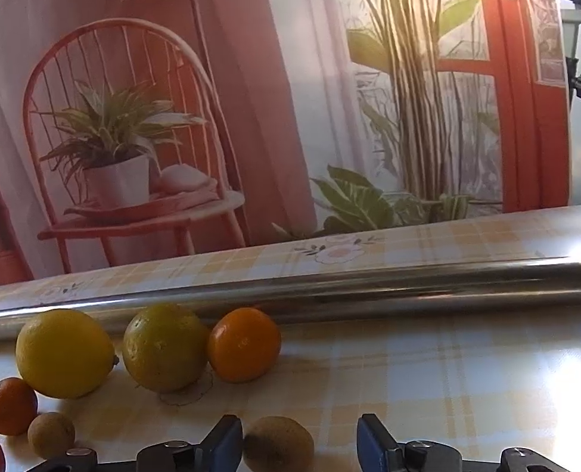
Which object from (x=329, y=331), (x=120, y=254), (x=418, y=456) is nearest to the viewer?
(x=418, y=456)

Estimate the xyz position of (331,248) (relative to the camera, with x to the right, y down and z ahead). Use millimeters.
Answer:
(33, 10, 370)

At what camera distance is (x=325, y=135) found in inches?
25.47

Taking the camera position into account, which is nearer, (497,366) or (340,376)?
(497,366)

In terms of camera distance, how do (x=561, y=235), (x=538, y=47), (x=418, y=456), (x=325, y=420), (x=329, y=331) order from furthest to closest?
(x=538, y=47) → (x=561, y=235) → (x=329, y=331) → (x=325, y=420) → (x=418, y=456)

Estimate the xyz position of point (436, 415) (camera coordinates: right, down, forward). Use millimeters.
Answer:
(64, 76, 175)

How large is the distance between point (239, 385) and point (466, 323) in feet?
0.419

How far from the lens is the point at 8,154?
79.3cm

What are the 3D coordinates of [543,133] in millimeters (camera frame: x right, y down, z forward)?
(346, -158, 543)

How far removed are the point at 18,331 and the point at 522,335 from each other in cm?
36.9

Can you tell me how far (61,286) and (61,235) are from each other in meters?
0.486

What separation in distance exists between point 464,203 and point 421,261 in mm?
351

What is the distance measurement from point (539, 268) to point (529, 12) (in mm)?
457

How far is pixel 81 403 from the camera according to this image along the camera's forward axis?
0.234 m

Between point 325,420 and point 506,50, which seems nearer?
point 325,420

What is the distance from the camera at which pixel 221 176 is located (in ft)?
2.351

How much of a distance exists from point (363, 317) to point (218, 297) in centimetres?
8.6

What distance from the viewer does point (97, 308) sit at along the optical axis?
11.53 inches

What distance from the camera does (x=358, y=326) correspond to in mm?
249

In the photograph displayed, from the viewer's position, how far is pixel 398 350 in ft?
0.728

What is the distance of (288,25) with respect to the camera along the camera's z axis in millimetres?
587

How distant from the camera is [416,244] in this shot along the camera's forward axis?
343 mm

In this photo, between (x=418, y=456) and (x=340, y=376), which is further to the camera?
(x=340, y=376)
